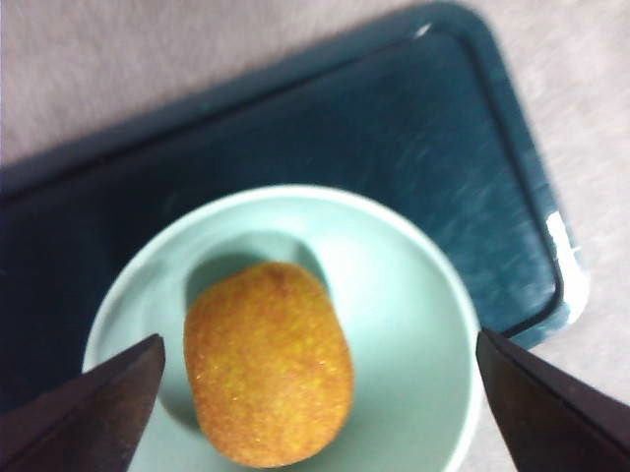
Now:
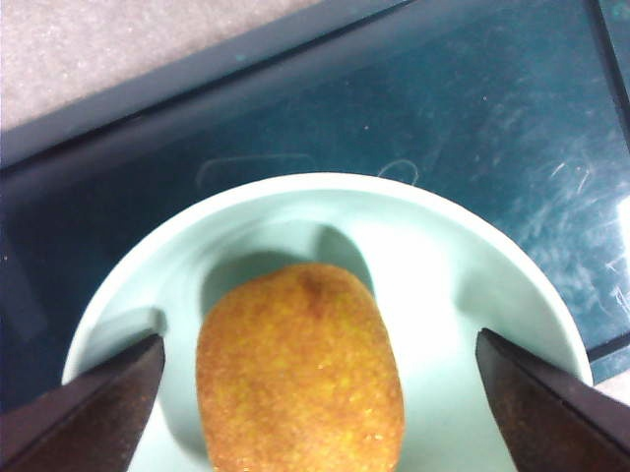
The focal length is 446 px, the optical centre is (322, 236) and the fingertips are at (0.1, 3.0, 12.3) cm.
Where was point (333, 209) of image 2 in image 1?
[289, 218]
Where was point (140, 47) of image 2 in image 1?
[121, 99]
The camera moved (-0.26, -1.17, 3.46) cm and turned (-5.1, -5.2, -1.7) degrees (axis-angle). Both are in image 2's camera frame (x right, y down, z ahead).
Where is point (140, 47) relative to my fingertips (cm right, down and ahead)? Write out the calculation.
In image 1: (121, 99)
Lens distortion: small
Without the rotation = (121, 99) rotated by (5.1, 5.2, 1.7) degrees = (167, 55)
Parallax in x = 167 − 140 = 27 px
Pixels from centre = 167 − 322 = -155 px
Depth = (focal length × move right − pixels from centre × move ahead) / parallax = (446 × (-0.26) − (-155) × 3.46) / 27 = (-115.96 − (-536.3)) / 27 = 420.34 / 27 = 15.6 cm
Right of the camera = (x − centre x) × depth / focal length = (140 − 322) × 15.6 / 446 = -6.4 cm
Down from the camera = (y − centre y) × depth / focal length = (47 − 236) × 15.6 / 446 = -6.6 cm
Offset = (right, down, depth) − fingertips = (-6.4, -6.6, 15.6) − (0.1, 3.0, 12.3) = (-6.5, -9.6, 3.3) cm
If I closed now, would that point be between the fingertips? no
